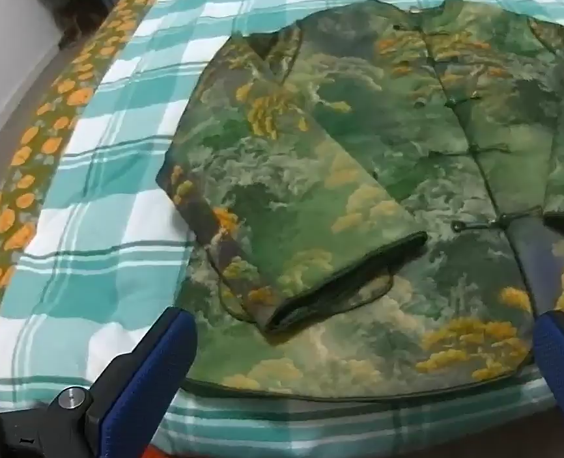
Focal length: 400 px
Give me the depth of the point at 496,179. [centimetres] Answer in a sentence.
The photo places the point at 496,179 at a depth of 32.3 cm.
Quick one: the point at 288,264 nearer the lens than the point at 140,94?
Yes
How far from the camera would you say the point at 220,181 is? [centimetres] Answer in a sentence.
The point at 220,181 has a depth from the camera of 34.7 cm.
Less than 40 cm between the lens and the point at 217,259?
Yes
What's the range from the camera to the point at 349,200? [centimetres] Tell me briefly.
The point at 349,200 sits 31.9 cm from the camera.
